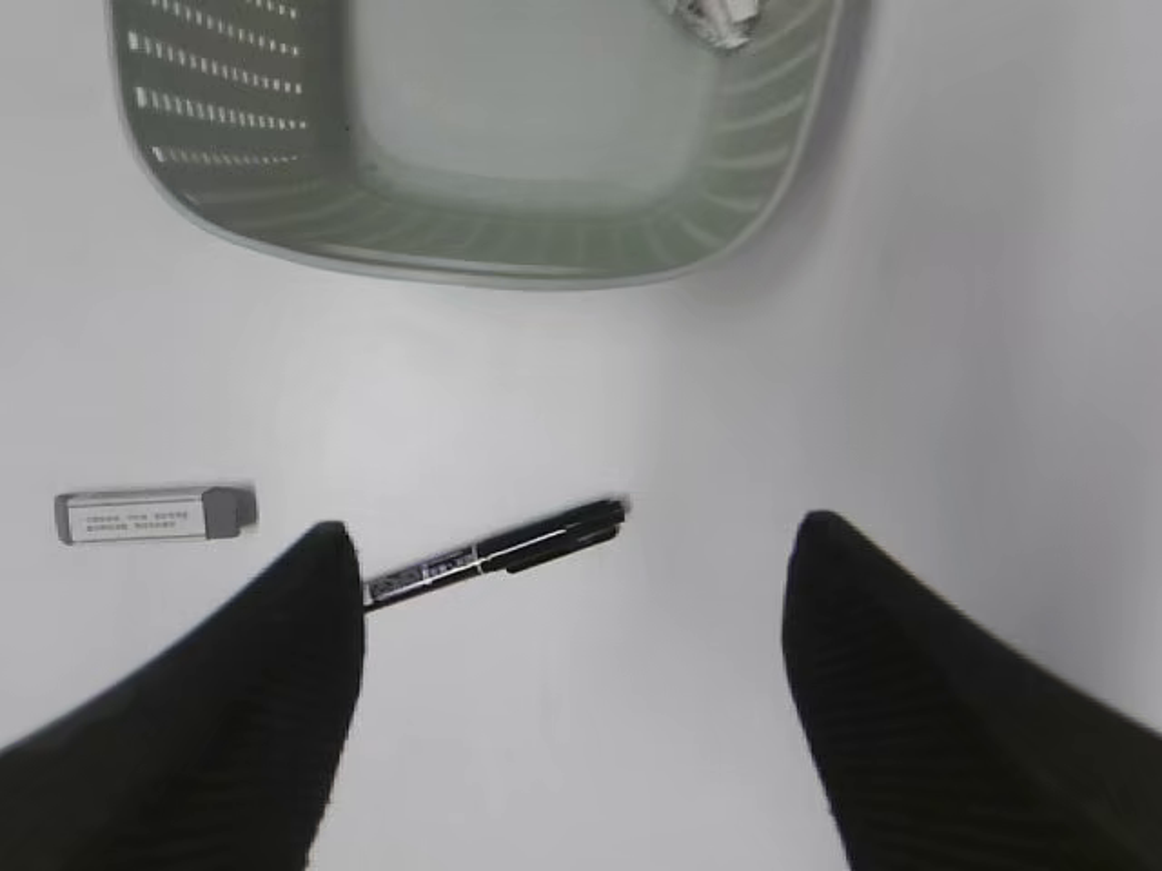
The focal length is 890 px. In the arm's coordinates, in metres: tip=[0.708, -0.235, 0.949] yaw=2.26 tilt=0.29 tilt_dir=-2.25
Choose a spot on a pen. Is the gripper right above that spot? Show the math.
Pen: pixel (538, 543)
Going straight down, the gripper lands at: (596, 405)
Offset right in the image ~ -0.018 m
Offset up in the image ~ -0.044 m
Image right, in the arm's axes = (cos(yaw), sin(yaw)) = (cos(2.26), sin(2.26)) = (-0.636, 0.772)
Image up, in the arm's axes = (-sin(yaw), cos(yaw)) = (-0.772, -0.636)
Move = offset right * image right + offset up * image up = -0.018 * (-0.636, 0.772) + (-0.044) * (-0.772, -0.636) = (0.045, 0.014) m
Target = tip + move = (0.708, -0.235) + (0.045, 0.014) = (0.753, -0.221) m
Distance to move = sqrt(0.045**2 + 0.014**2) = 0.047 m
Lined up (within 0.02 m)? 0.047 >= 0.02, so no
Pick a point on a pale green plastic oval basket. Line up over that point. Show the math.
Pale green plastic oval basket: pixel (505, 144)
Going straight down, the gripper lands at: (596, 405)
Offset right in the image ~ -0.028 m
Offset up in the image ~ 0.083 m
Image right, in the arm's axes = (cos(yaw), sin(yaw)) = (cos(2.26), sin(2.26)) = (-0.636, 0.772)
Image up, in the arm's axes = (-sin(yaw), cos(yaw)) = (-0.772, -0.636)
Move = offset right * image right + offset up * image up = -0.028 * (-0.636, 0.772) + 0.083 * (-0.772, -0.636) = (-0.046, -0.074) m
Target = tip + move = (0.708, -0.235) + (-0.046, -0.074) = (0.662, -0.309) m
Distance to move = sqrt((-0.046)**2 + (-0.074)**2) = 0.087 m
Lined up before the move (within 0.02 m)? 0.087 >= 0.02, so no
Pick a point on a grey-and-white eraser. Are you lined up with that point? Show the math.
Grey-and-white eraser: pixel (175, 512)
Going straight down, the gripper lands at: (596, 405)
Offset right in the image ~ -0.135 m
Offset up in the image ~ -0.034 m
Image right, in the arm's axes = (cos(yaw), sin(yaw)) = (cos(2.26), sin(2.26)) = (-0.636, 0.772)
Image up, in the arm's axes = (-sin(yaw), cos(yaw)) = (-0.772, -0.636)
Move = offset right * image right + offset up * image up = -0.135 * (-0.636, 0.772) + (-0.034) * (-0.772, -0.636) = (0.112, -0.083) m
Target = tip + move = (0.708, -0.235) + (0.112, -0.083) = (0.820, -0.318) m
Distance to move = sqrt(0.112**2 + (-0.083)**2) = 0.139 m
Lined up (within 0.02 m)? 0.139 >= 0.02, so no
